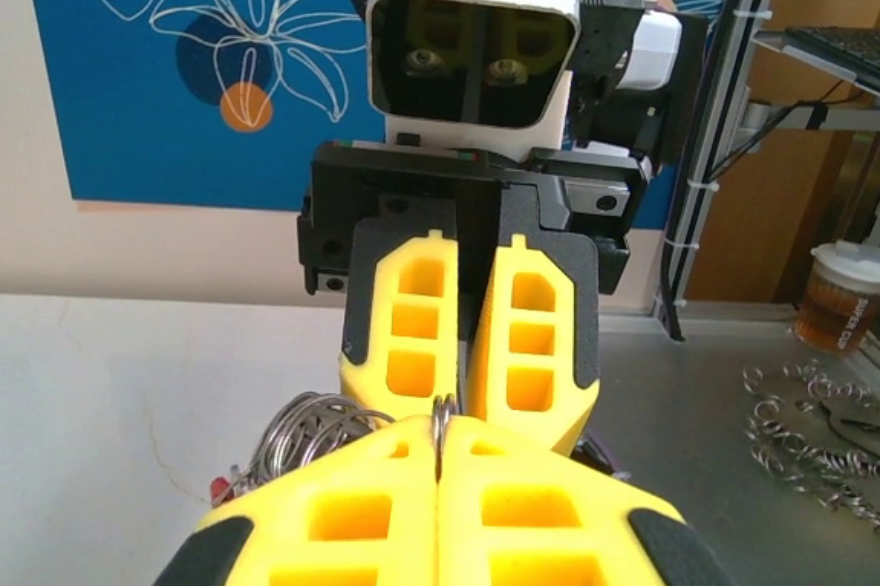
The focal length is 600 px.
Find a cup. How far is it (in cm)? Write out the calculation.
Position in the image: (844, 294)
Endpoints: (834, 351), (860, 246)
Size in pixels = sqrt((860 - 834)^2 + (351 - 246)^2) = 108 px
Actual size: about 14.2 cm
Distance from the camera = focal length * actual size / size in pixels = 600 * 14.2 / 108 = 78.9 cm
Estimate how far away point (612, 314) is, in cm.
83.1
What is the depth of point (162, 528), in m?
0.50
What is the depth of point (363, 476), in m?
0.07
